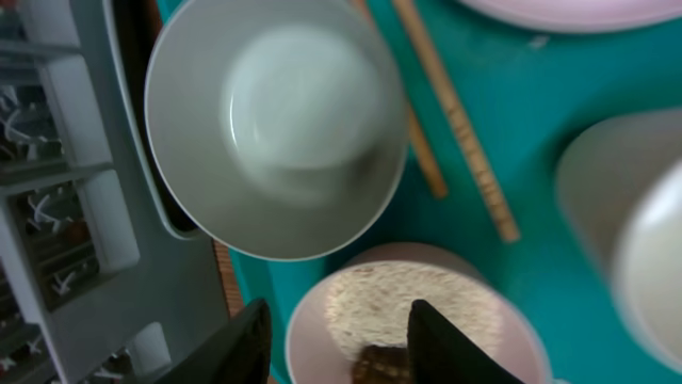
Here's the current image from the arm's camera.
depth offset the point at [337, 144] relative to the point at [171, 58]: 3.1 cm.
depth of the point at [269, 33]: 17.3 cm.
more distant of the point at [310, 99] / the point at [195, 340]: The point at [195, 340].
lens-to-point at [213, 62] distance: 17.5 cm.
distance from camera to the point at [550, 364]: 19.3 cm.
